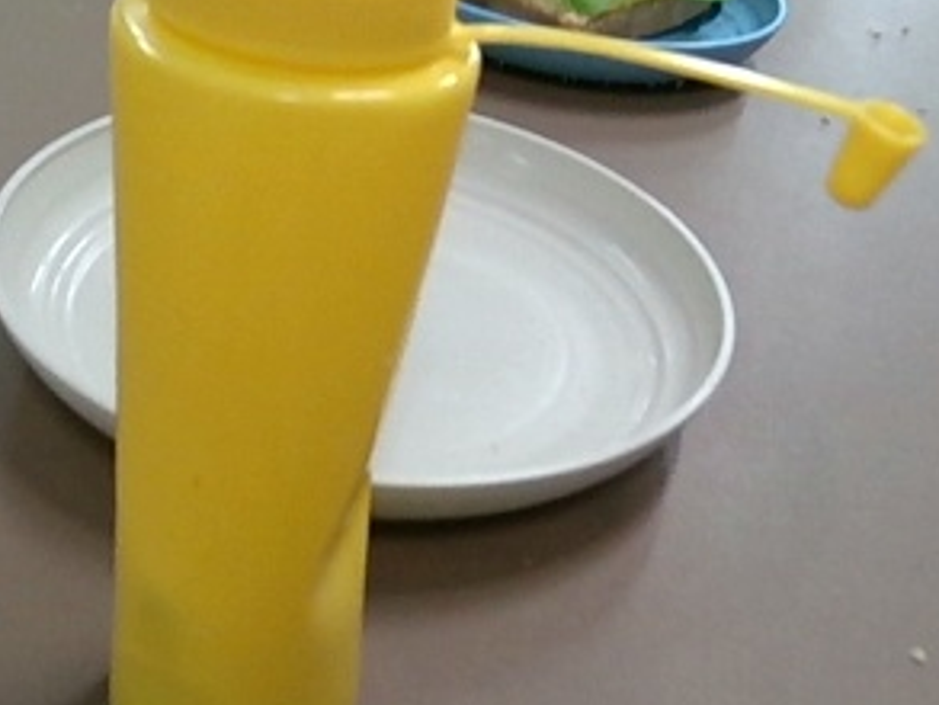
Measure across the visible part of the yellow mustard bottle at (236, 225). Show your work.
Physical size ≈ 4.1 cm
Endpoints: (115, 225), (436, 226)
Size in the image = √((436 − 115)² + (226 − 225)²) = 321 px
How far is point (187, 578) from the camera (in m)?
0.18
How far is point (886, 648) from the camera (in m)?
0.28
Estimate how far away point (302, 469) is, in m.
0.17
